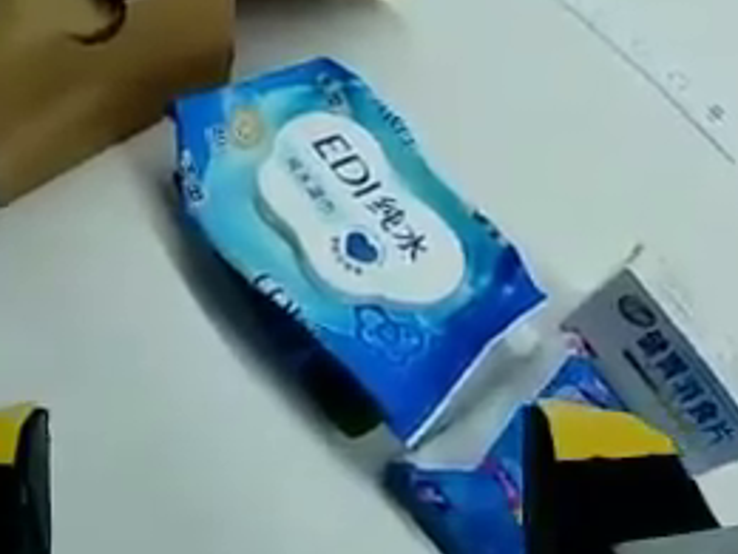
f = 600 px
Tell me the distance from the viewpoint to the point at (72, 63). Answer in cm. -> 22.8 centimetres
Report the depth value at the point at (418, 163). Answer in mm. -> 288 millimetres
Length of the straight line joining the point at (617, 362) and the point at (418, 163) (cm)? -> 14.1 centimetres
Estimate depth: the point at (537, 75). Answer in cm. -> 39.1 centimetres
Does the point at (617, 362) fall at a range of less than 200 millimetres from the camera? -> no
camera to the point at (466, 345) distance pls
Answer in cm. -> 24.5 centimetres
